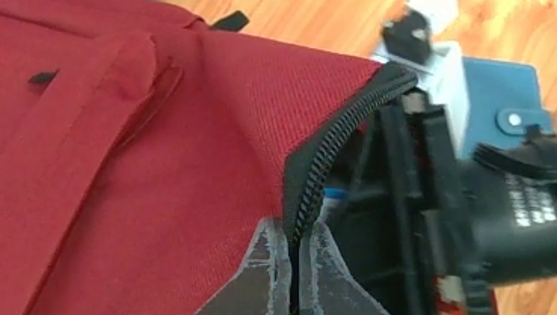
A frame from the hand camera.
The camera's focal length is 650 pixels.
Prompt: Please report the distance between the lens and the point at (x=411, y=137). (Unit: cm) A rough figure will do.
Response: 27 cm

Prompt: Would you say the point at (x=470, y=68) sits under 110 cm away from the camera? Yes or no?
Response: yes

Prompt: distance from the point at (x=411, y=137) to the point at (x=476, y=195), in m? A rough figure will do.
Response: 0.03 m

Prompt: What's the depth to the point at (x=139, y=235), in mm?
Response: 370 mm

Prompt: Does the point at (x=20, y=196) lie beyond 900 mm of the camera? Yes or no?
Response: no

